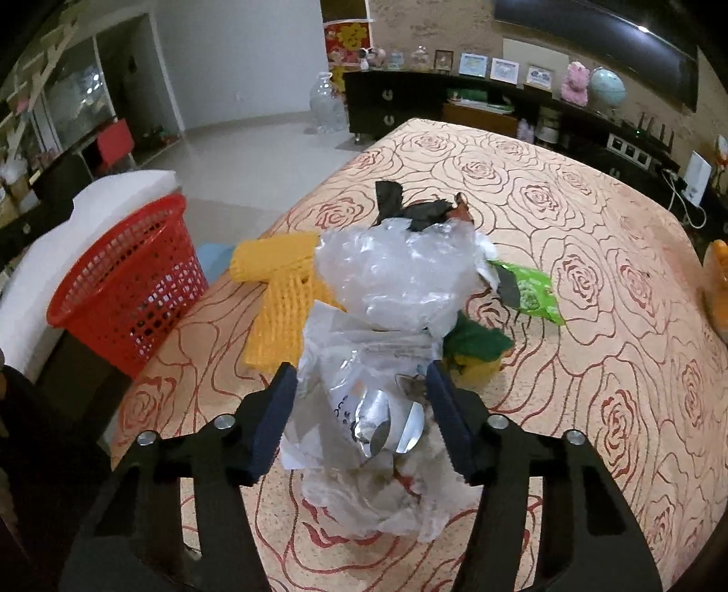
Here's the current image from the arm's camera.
Let me know the depth of point (543, 121). [metres]
0.927 m.
Which one is closer up, point (359, 258) or point (184, 122)?
Point (359, 258).
In terms of depth, which comes first from the camera: point (151, 468) or point (184, 117)?
Point (151, 468).
If you stretched a string from point (184, 117) straight to point (151, 468), how long would it be? [metres]
3.931 m.
